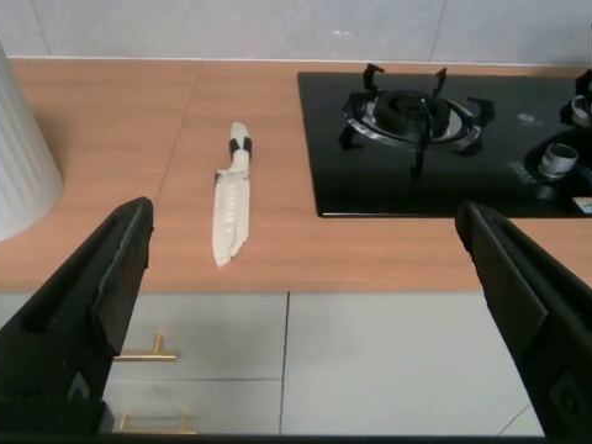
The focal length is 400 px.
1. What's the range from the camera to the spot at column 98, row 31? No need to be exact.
78 cm
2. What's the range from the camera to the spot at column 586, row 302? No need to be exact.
8 cm
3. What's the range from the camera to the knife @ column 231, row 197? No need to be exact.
45 cm
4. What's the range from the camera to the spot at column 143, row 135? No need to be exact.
55 cm
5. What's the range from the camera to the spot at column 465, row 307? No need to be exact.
46 cm
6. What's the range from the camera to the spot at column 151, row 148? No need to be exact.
53 cm
